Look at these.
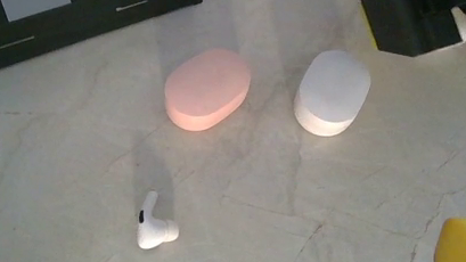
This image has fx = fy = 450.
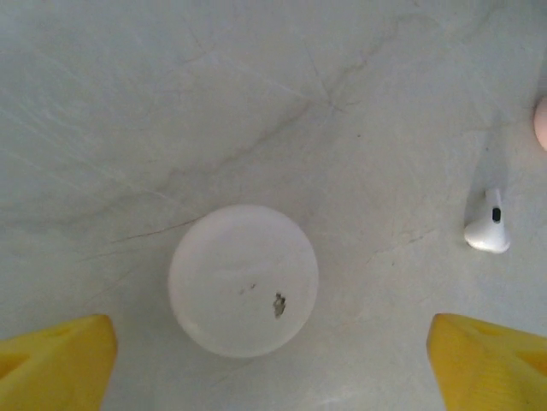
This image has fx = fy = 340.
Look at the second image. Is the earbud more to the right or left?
right
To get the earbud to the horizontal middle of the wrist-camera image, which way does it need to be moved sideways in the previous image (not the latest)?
right
